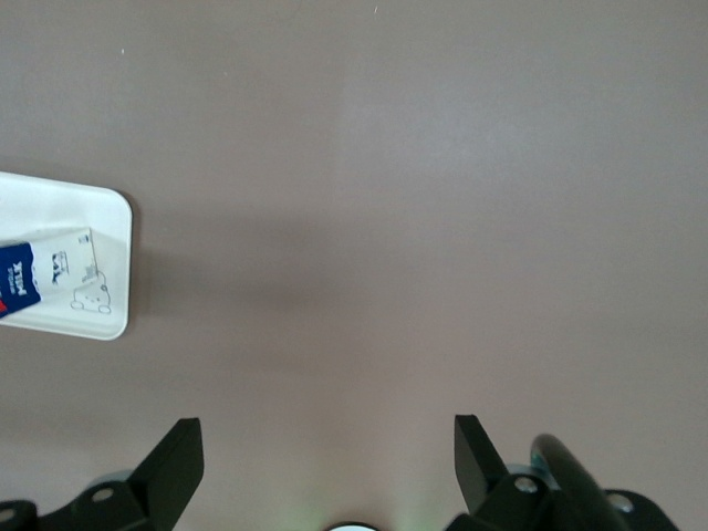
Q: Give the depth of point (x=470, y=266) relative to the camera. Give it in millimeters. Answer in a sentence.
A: Point (x=470, y=266) sits 593 millimeters from the camera.
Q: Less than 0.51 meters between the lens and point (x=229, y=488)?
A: Nope.
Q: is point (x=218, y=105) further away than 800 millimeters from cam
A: Nope.
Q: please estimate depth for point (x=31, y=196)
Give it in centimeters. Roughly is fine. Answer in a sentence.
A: In this image, the depth of point (x=31, y=196) is roughly 59 centimeters.
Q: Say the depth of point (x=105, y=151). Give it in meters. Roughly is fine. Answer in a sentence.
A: The distance from the camera to point (x=105, y=151) is 0.58 meters.
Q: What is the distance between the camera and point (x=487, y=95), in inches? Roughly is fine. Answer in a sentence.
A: In camera coordinates, point (x=487, y=95) has a depth of 21 inches.
